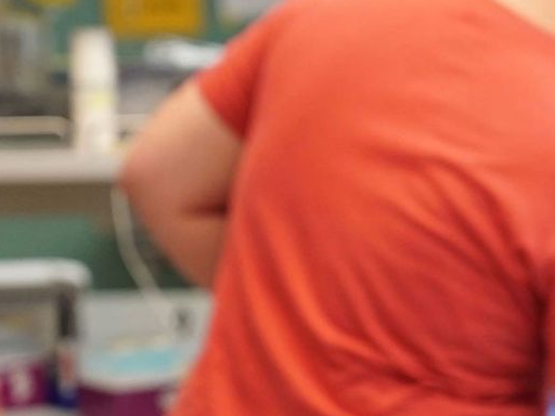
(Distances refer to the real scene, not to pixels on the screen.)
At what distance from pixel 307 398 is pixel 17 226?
2493 millimetres

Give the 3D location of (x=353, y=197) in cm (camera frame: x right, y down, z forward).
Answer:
(8, -1, 156)

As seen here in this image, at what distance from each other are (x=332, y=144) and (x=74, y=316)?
1.22 m

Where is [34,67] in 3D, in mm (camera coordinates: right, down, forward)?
(-426, -247, 2707)

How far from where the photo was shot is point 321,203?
5.21 ft

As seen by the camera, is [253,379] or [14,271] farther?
[14,271]

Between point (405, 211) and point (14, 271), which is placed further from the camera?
point (14, 271)

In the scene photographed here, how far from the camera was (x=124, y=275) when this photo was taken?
3.88 metres

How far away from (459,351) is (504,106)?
9.9 inches

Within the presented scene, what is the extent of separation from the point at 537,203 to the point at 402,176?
0.15 metres

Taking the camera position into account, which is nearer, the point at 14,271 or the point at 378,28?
the point at 378,28

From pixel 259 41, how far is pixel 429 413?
484 mm

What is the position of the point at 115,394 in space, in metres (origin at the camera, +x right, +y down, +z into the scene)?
(-0.25, 0.29, 2.35)

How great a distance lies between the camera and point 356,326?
5.11ft

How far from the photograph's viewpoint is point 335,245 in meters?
1.57

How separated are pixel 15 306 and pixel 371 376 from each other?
1.39 meters

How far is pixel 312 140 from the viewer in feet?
5.26

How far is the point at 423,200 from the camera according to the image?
1517mm

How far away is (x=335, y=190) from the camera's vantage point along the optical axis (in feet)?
5.18

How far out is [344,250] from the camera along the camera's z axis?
156cm

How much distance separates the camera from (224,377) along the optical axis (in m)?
1.67
